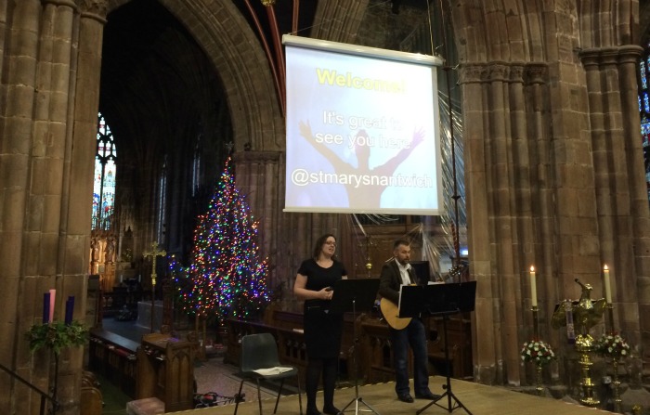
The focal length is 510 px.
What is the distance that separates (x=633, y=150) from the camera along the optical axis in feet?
23.4

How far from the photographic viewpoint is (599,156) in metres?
7.16

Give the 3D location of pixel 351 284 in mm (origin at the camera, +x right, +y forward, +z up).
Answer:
(201, 3895, -584)

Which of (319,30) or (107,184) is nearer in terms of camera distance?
(319,30)

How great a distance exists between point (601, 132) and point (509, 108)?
1.31 meters

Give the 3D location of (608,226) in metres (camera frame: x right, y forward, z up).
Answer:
(3.85, 6.98, -0.25)

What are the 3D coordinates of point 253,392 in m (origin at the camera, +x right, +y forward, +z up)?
(-1.09, 7.78, -2.80)

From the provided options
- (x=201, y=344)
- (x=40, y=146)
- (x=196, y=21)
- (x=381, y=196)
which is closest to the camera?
(x=40, y=146)

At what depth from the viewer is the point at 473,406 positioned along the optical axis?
15.4 ft

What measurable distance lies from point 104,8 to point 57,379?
366 centimetres

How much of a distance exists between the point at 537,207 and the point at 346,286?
4.28 meters

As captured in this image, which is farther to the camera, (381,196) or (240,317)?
(240,317)

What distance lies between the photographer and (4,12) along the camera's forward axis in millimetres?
4570

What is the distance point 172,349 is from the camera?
20.0ft

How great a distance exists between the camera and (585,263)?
266 inches

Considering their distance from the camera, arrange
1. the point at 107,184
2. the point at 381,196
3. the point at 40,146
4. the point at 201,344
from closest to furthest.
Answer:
the point at 40,146, the point at 381,196, the point at 201,344, the point at 107,184

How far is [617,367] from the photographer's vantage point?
6211 millimetres

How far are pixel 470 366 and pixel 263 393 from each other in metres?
3.03

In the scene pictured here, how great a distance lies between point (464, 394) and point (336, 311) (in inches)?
84.5

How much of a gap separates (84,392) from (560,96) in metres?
6.94

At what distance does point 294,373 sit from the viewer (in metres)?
4.36

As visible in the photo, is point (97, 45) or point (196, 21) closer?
point (97, 45)

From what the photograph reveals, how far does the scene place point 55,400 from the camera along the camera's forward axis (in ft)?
13.2
